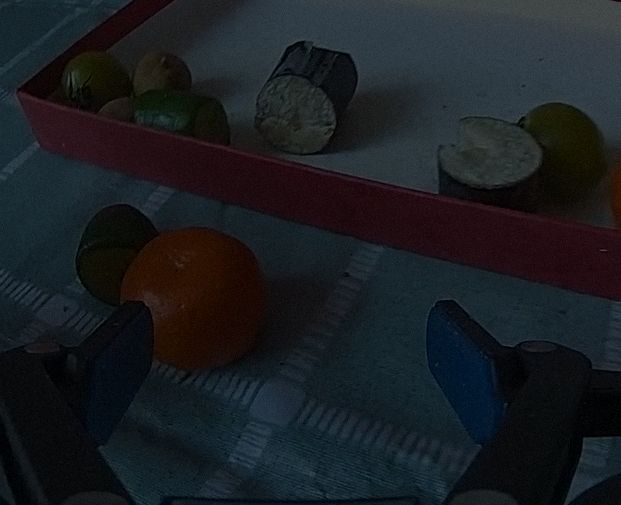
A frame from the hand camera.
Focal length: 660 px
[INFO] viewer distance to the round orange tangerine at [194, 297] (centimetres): 18.4
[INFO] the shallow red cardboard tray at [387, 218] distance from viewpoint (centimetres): 21.4
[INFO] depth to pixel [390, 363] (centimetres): 19.8
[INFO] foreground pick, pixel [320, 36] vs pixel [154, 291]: pixel [154, 291]
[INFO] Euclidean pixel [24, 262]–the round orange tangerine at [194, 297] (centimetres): 10.4
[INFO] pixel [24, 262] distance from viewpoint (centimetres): 24.8
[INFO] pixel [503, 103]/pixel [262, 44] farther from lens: pixel [262, 44]
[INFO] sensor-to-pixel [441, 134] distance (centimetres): 27.0
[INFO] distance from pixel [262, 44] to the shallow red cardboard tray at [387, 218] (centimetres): 16.8
